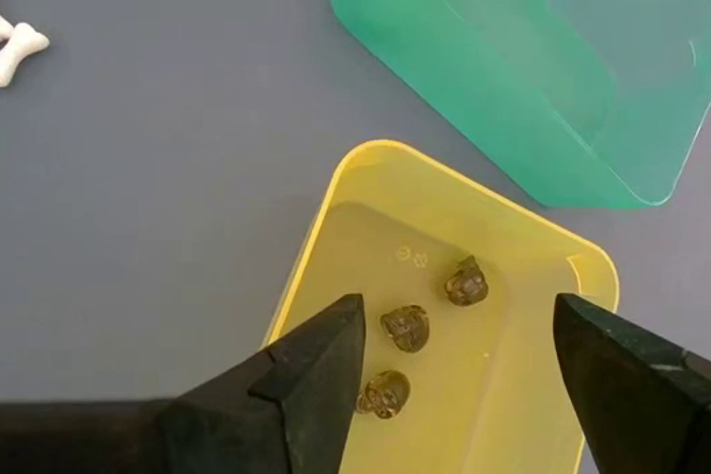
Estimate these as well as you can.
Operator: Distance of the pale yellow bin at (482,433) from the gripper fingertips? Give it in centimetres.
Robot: Roughly 12.9 centimetres
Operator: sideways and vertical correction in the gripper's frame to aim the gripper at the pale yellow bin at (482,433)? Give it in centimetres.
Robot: Right: 2.0 centimetres, then down: 10.4 centimetres
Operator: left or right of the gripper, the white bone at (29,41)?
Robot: Left
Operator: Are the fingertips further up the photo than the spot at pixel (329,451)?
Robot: Yes
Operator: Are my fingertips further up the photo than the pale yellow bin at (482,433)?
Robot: Yes
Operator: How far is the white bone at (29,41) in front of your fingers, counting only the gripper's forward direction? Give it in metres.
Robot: Roughly 0.078 metres
